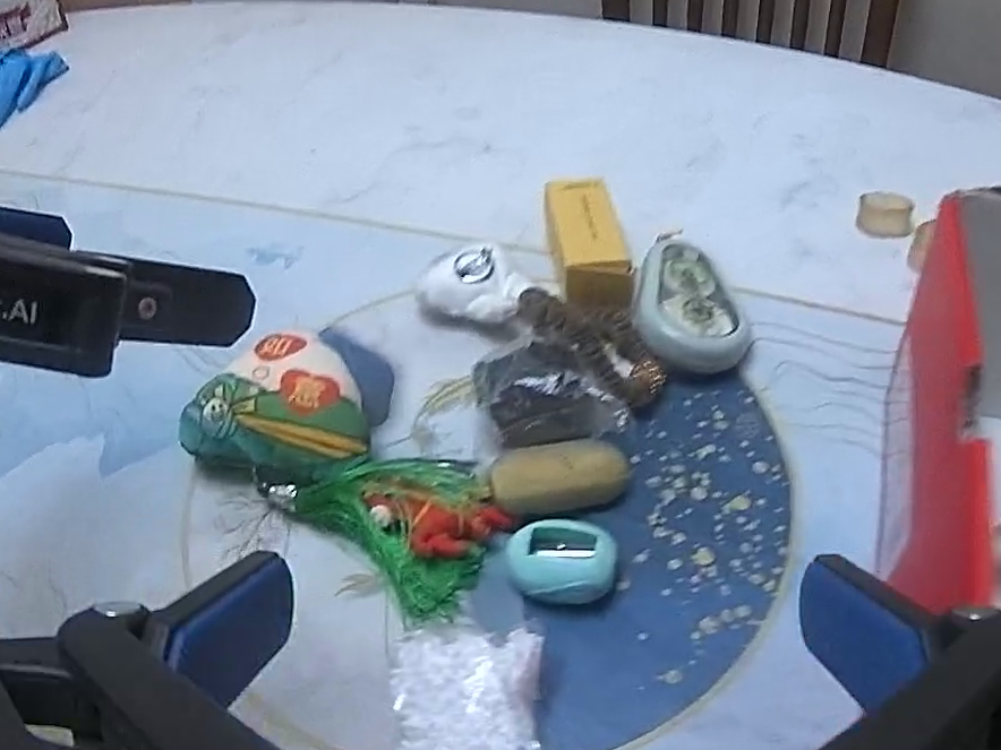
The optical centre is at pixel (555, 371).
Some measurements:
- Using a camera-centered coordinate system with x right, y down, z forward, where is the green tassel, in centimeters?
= (-5.1, 5.8, 30.4)
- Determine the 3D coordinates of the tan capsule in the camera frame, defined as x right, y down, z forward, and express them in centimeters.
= (0.3, 4.2, 31.4)
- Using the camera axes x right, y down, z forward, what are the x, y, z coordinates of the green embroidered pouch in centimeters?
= (-10.5, 1.7, 31.8)
